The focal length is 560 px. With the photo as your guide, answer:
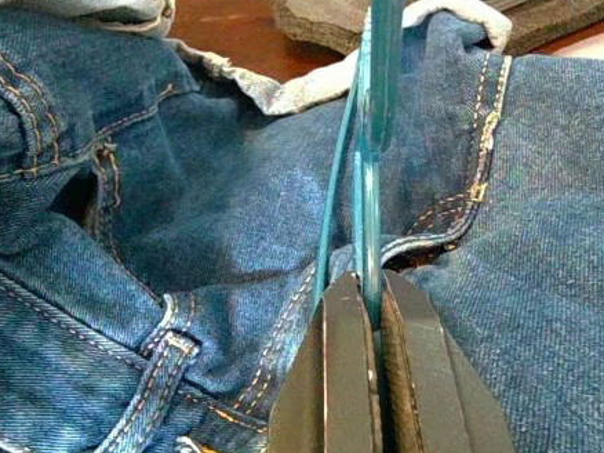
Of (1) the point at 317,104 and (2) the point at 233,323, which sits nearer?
(2) the point at 233,323

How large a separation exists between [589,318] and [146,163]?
5.67 inches

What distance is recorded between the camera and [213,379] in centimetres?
13.7

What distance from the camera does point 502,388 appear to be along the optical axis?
101mm

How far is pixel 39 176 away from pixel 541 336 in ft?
0.407

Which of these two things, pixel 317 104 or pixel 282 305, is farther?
pixel 317 104

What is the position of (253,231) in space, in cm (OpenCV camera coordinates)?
(-1.5, 0.2, 17.8)

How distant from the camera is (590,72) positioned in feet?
0.572

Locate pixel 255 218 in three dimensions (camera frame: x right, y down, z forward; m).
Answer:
(-0.015, -0.002, 0.183)

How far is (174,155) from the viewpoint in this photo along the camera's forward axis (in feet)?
0.693

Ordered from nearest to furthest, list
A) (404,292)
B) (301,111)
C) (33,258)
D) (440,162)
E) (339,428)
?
(339,428) → (404,292) → (33,258) → (440,162) → (301,111)

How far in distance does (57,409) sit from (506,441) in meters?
0.101

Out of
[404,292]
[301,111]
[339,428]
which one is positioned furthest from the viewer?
[301,111]

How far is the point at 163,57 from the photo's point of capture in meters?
0.221

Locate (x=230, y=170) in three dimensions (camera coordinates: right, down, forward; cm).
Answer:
(-2.7, -2.1, 21.6)

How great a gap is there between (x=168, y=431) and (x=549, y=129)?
0.138 m

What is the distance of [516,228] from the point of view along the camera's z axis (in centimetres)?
14.2

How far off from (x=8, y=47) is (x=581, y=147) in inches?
6.34

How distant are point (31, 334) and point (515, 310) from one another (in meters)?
0.108

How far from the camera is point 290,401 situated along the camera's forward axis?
75 millimetres

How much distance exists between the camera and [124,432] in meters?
0.128

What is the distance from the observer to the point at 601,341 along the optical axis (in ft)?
0.352
